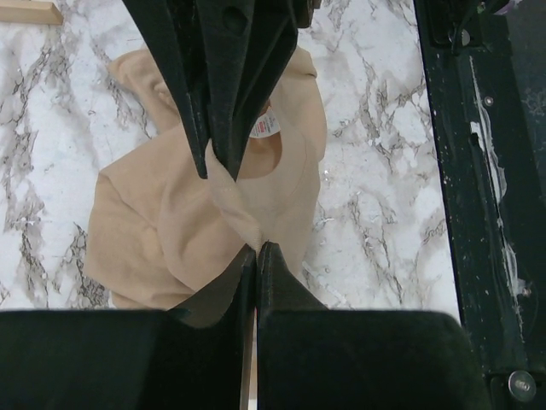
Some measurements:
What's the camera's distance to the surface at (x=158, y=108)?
The distance from the camera to the surface at (x=158, y=108) is 0.38 meters.
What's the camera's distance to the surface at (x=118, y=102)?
The distance from the camera to the surface at (x=118, y=102) is 0.40 meters.
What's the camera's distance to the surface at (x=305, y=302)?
The distance from the camera to the surface at (x=305, y=302) is 0.08 meters.
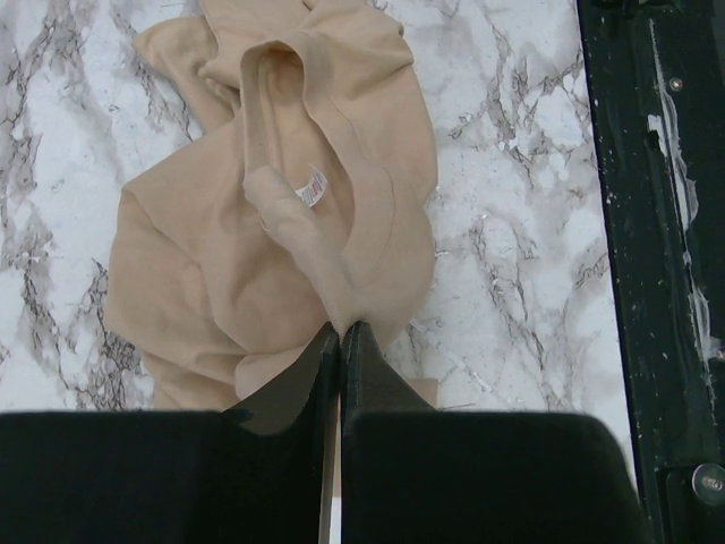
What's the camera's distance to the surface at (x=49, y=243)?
The distance from the camera to the surface at (x=49, y=243) is 0.35 meters.
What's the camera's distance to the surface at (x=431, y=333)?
The distance from the camera to the surface at (x=431, y=333) is 0.35 meters.
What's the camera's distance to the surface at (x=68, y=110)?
The distance from the camera to the surface at (x=68, y=110) is 0.37 meters.
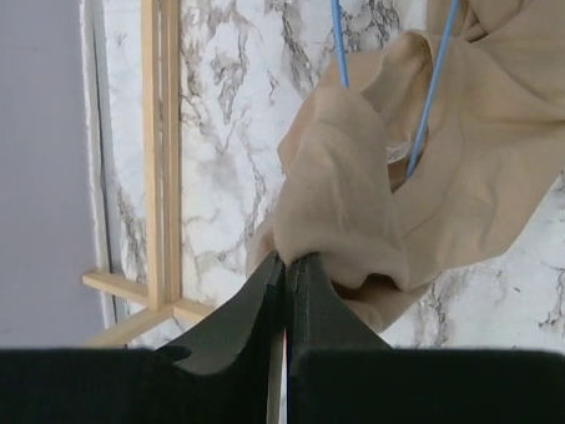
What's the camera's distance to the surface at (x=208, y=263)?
The distance from the camera to the surface at (x=208, y=263) is 0.56 meters.
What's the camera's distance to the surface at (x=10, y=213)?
The distance from the camera to the surface at (x=10, y=213) is 0.55 meters.
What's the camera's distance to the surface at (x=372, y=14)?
The distance from the camera to the surface at (x=372, y=14) is 0.41 meters.
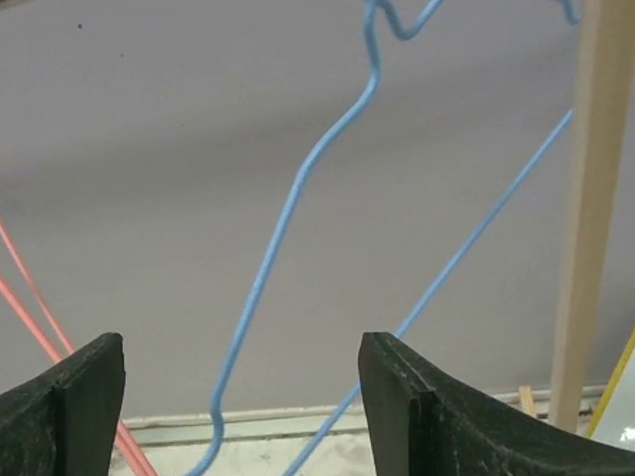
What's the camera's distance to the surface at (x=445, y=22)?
The distance from the camera to the surface at (x=445, y=22) is 0.36 meters.
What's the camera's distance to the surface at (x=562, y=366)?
The distance from the camera to the surface at (x=562, y=366) is 0.33 meters.
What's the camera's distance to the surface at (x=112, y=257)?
The distance from the camera to the surface at (x=112, y=257) is 0.51 meters.
